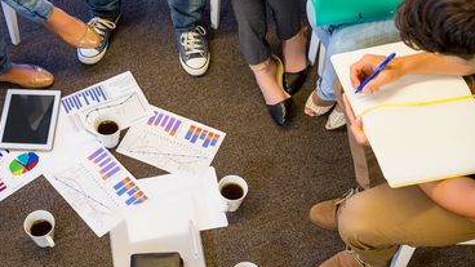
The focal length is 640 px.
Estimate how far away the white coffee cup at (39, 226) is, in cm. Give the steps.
Edge pixels: (41, 209), (41, 248)
True size ≈ 11.9 cm
Size in pixels = 248 - 209 = 39 px
Distance from the camera = focal length * true size / size in pixels = 640 * 11.9 / 39 = 195.3 cm
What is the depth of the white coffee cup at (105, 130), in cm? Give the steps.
Edge pixels: (107, 116), (107, 148)
True size ≈ 11.3 cm
Size in pixels = 148 - 116 = 32 px
Distance from the camera = focal length * true size / size in pixels = 640 * 11.3 / 32 = 226.0 cm
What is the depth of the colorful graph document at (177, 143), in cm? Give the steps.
Edge pixels: (128, 129), (212, 161)
True size ≈ 32.2 cm
Size in pixels = sqrt((212 - 128)^2 + (161 - 129)^2) = 90 px
Distance from the camera = focal length * true size / size in pixels = 640 * 32.2 / 90 = 229.0 cm
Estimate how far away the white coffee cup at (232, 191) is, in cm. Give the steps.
Edge pixels: (233, 174), (233, 212)
True size ≈ 11.9 cm
Size in pixels = 212 - 174 = 38 px
Distance from the camera = focal length * true size / size in pixels = 640 * 11.9 / 38 = 200.4 cm
